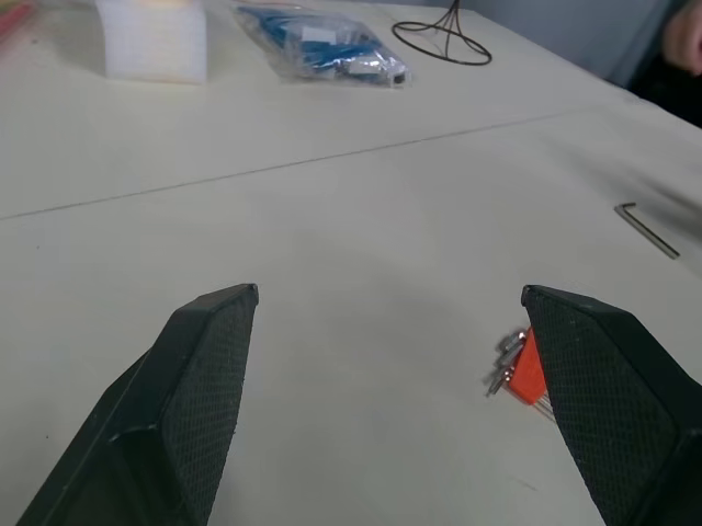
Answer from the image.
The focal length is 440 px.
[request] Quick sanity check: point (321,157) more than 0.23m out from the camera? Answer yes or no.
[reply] yes
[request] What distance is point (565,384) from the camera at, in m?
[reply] 0.085m
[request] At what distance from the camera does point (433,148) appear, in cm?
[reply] 38.5cm
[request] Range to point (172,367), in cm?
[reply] 6.4cm
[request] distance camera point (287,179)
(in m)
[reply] 0.300m
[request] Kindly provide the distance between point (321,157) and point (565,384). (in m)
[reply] 0.277m
